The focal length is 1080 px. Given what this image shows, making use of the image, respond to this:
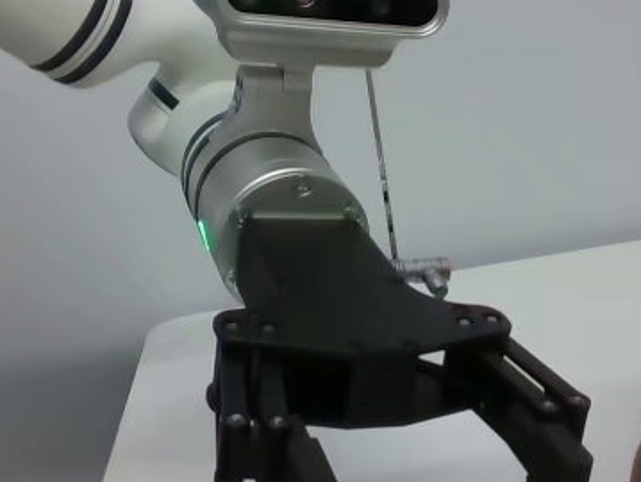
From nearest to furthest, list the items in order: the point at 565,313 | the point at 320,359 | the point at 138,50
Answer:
the point at 320,359
the point at 138,50
the point at 565,313

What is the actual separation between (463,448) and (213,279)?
1.056ft

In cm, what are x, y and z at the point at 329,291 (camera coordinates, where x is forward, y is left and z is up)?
(37.3, -0.3, -1.8)

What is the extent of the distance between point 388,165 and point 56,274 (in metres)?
0.27

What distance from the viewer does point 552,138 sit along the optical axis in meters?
0.83

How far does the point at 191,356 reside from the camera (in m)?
0.78

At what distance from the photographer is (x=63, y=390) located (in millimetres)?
871

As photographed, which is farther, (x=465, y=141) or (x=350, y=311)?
(x=465, y=141)

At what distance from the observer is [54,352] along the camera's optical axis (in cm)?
86.2

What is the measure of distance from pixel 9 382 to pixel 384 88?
372mm

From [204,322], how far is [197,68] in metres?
0.32

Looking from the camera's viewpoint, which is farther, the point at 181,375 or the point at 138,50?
the point at 181,375

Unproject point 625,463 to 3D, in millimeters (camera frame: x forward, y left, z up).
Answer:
(542, -152, -110)

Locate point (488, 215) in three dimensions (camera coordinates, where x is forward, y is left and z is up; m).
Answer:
(0.845, -0.132, 0.020)

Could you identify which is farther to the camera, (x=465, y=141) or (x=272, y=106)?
(x=465, y=141)

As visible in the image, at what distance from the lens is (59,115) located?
0.81 m

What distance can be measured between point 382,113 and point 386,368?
49.8cm

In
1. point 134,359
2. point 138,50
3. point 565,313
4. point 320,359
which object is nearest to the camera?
point 320,359

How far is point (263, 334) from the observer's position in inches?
13.48

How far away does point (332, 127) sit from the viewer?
0.82m

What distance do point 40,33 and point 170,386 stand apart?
11.69 inches

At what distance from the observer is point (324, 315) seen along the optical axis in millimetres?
358

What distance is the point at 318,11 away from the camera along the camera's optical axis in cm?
40.7
